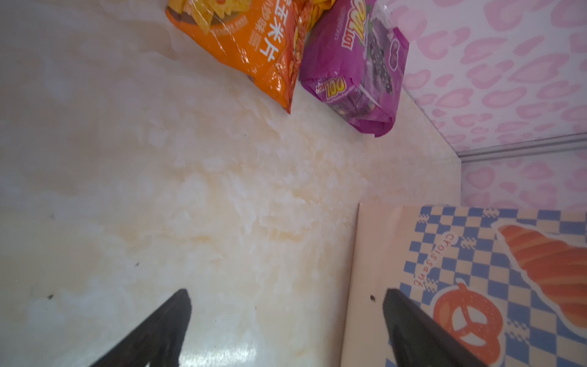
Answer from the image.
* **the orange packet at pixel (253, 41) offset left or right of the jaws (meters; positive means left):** +0.027
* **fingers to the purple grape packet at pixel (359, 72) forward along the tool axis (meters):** 0.212
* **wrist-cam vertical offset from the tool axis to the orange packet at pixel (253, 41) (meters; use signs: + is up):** +0.113
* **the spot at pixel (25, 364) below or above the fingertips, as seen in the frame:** below
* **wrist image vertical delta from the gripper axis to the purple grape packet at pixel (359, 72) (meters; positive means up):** +0.088
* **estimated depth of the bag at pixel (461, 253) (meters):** 0.204
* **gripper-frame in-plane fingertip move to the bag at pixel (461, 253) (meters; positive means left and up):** [-0.177, -0.062]
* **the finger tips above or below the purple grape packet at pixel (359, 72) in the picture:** below
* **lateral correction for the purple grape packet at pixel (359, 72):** right
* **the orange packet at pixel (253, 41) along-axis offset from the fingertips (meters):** 0.164
